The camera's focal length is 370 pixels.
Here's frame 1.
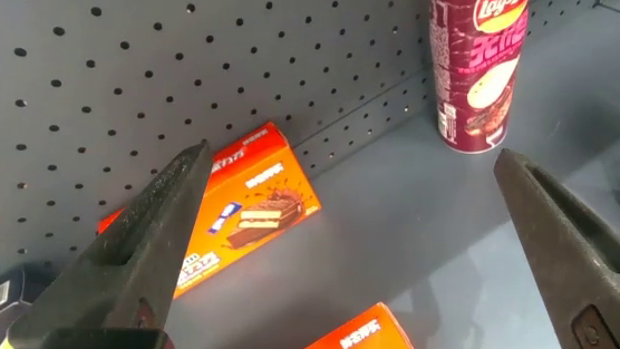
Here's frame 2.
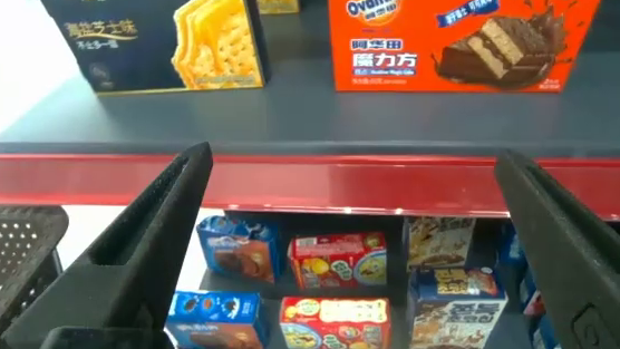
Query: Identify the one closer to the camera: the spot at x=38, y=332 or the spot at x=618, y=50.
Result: spot at x=38, y=332
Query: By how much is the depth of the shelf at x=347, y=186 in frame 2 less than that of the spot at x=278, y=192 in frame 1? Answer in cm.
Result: 9.8
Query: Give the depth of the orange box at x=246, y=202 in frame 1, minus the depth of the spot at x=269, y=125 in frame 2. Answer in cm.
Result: 7.3
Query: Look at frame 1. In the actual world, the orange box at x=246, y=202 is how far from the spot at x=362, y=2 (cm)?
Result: 19.6
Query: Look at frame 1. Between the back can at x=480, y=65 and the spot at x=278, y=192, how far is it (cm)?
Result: 19.9
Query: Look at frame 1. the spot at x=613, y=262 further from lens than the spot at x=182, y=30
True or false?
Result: False
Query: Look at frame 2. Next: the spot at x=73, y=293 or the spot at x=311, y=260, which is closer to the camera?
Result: spot at x=73, y=293
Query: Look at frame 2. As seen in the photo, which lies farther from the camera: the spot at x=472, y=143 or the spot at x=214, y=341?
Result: spot at x=214, y=341
